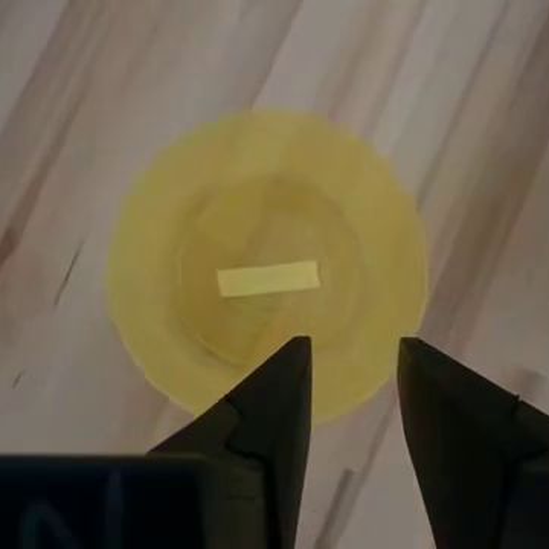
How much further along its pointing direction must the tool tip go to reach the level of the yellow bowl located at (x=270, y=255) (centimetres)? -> 11.4 centimetres
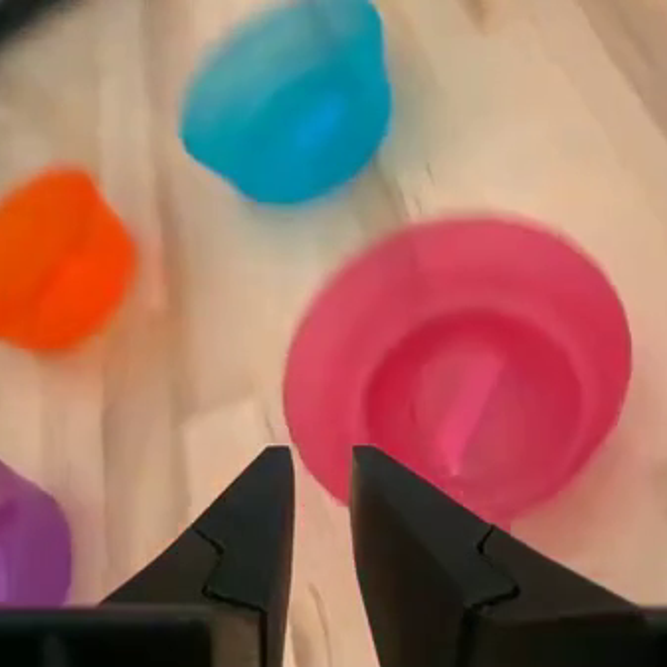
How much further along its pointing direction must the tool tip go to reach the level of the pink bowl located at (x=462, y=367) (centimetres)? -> 14.6 centimetres
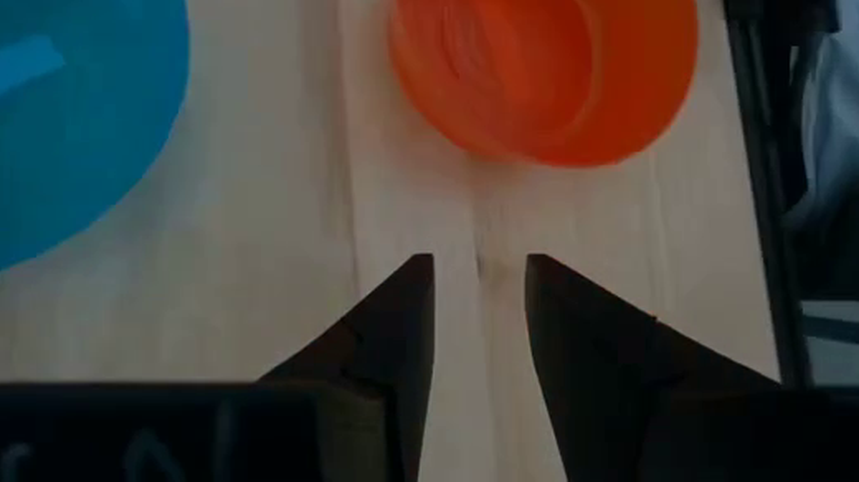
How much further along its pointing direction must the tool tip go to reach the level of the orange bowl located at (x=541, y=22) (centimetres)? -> 14.1 centimetres
